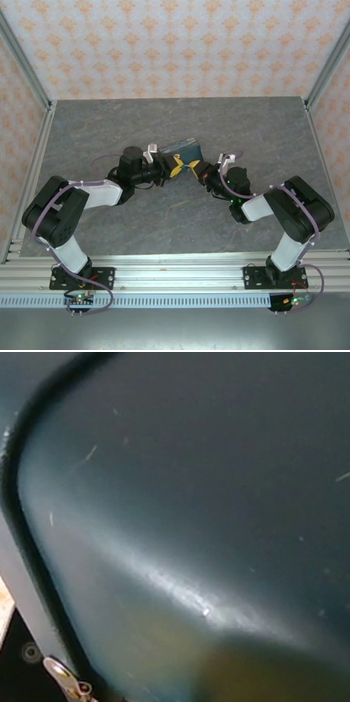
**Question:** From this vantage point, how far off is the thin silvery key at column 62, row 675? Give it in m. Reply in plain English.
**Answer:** The thin silvery key at column 62, row 675 sits 0.128 metres from the camera.

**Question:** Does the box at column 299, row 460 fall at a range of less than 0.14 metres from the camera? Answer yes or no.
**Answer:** Yes.

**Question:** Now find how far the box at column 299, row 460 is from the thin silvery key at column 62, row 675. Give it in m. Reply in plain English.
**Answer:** The segment joining the thin silvery key at column 62, row 675 and the box at column 299, row 460 has a length of 0.081 metres.

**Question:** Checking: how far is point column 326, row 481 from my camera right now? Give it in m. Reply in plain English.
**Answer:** By my estimate, point column 326, row 481 is 0.071 metres from the camera.

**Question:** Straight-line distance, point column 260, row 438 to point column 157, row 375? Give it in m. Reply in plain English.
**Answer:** distance from point column 260, row 438 to point column 157, row 375 is roughly 0.018 metres

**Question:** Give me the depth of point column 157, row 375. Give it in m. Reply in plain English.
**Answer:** The distance between the lens and point column 157, row 375 is 0.081 metres.

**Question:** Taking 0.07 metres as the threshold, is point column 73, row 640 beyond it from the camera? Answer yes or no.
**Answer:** Yes.

